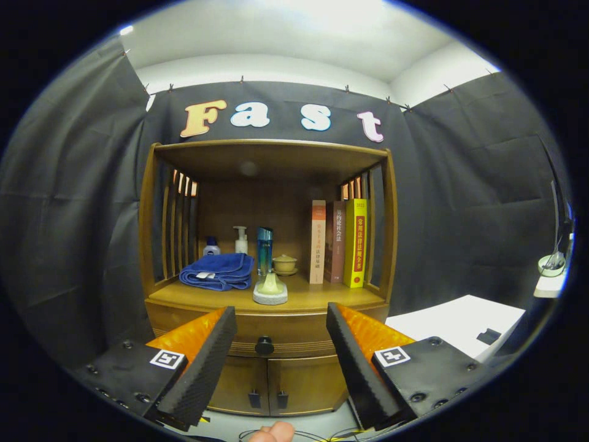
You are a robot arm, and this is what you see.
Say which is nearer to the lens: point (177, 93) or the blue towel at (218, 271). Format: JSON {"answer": "blue towel at (218, 271)"}
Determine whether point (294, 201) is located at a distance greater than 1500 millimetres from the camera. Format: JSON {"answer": false}
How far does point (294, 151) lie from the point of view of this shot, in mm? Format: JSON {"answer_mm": 461}
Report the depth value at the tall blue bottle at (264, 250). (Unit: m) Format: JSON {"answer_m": 0.69}
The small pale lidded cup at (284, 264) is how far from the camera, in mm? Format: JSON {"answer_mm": 672}
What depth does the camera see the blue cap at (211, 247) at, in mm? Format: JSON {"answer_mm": 685}
